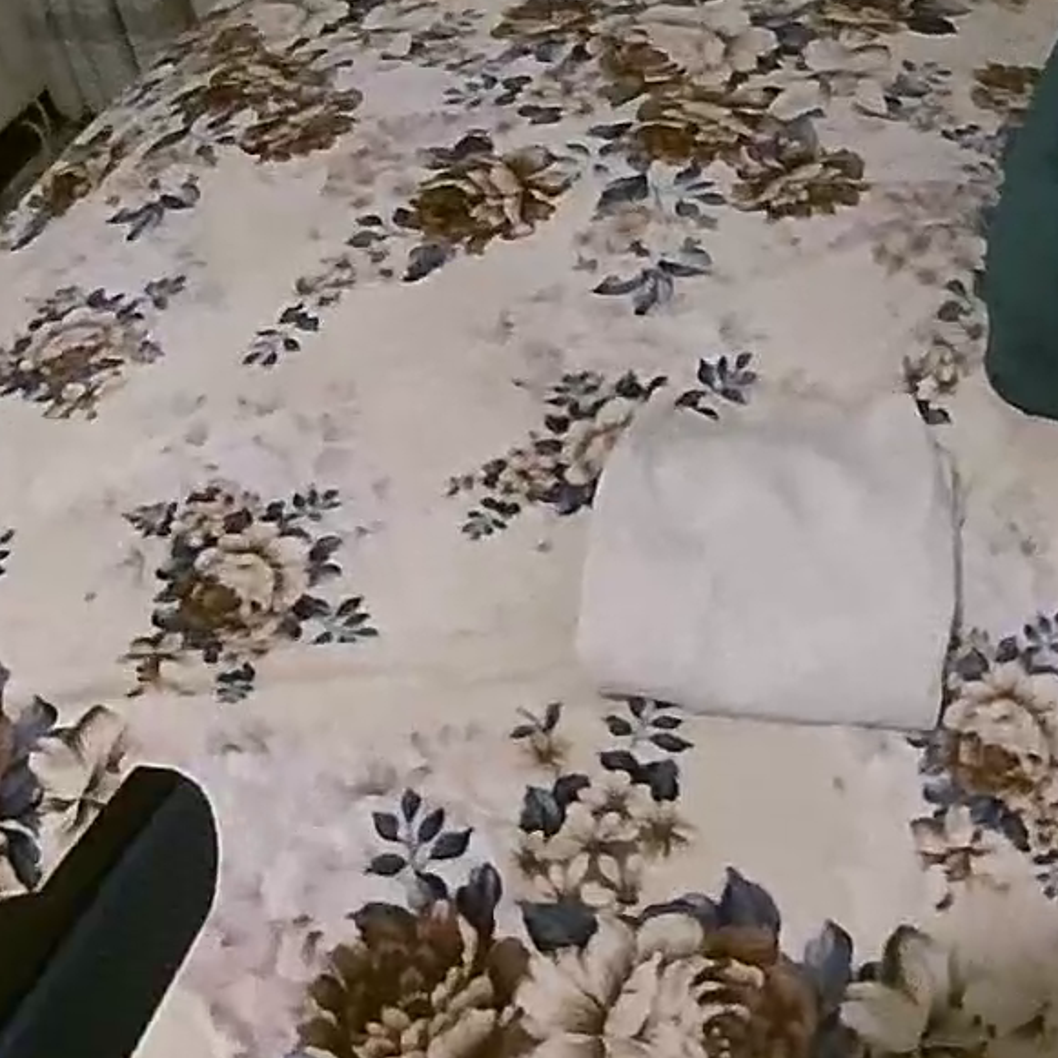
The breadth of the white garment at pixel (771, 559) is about 27.1 centimeters.
